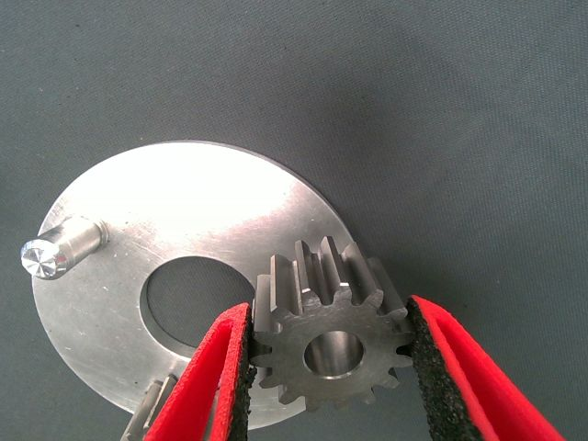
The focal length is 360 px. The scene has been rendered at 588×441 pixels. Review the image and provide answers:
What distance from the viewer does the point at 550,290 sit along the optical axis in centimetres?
14.6

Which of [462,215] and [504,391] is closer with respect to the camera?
[504,391]

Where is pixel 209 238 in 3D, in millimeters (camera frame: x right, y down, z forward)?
(-32, 4, 134)

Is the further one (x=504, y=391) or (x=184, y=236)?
(x=184, y=236)

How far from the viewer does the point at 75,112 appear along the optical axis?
12.4 cm

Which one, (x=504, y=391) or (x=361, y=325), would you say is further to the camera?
(x=361, y=325)

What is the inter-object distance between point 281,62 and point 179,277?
9.2 centimetres

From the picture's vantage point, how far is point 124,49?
0.117 m

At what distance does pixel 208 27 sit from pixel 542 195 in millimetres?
134

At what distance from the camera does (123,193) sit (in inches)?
5.02

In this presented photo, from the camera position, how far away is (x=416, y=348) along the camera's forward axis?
8.5cm

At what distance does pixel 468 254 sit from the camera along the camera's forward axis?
141 millimetres

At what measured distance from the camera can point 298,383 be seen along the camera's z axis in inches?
3.56

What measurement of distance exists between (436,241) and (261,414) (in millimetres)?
113

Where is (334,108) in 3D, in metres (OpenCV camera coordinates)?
(0.014, -0.041, 0.122)

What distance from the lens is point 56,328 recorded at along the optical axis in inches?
5.83
